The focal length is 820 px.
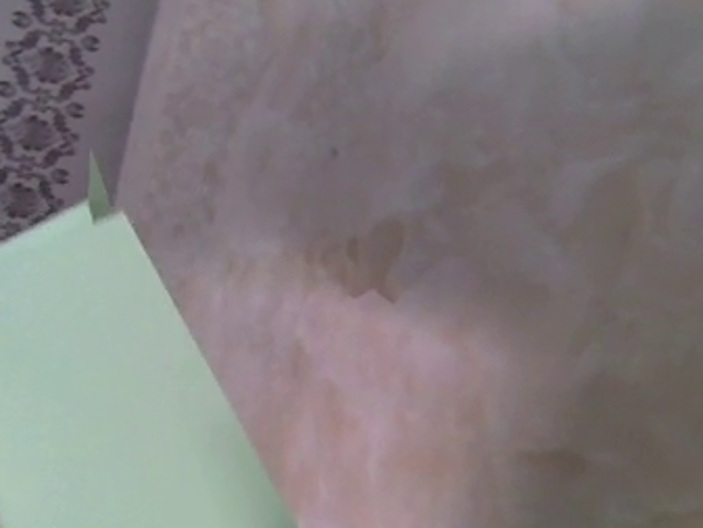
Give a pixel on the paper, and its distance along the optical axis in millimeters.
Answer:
[86, 449], 111 millimeters

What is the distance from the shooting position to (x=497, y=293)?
20.1cm

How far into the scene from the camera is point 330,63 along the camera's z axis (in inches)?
13.25

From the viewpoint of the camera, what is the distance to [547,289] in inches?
7.23

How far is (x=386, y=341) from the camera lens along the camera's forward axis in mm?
246

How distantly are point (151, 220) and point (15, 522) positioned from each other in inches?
17.66

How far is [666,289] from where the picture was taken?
0.15 meters

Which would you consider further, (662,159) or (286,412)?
(286,412)

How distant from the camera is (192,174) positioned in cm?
49.8

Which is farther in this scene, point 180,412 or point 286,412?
point 286,412

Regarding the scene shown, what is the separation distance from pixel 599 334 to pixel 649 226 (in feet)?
0.08

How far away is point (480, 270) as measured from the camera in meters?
0.21

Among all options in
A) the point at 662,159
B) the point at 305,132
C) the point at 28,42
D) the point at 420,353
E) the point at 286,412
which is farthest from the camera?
the point at 28,42

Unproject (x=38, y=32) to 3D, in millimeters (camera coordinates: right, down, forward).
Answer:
(-259, -191, 731)

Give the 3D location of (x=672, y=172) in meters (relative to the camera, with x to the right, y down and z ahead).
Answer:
(0.063, -0.018, 0.158)

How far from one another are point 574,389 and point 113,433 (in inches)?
3.90

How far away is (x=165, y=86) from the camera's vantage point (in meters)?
0.62

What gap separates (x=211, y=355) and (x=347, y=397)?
0.488 feet
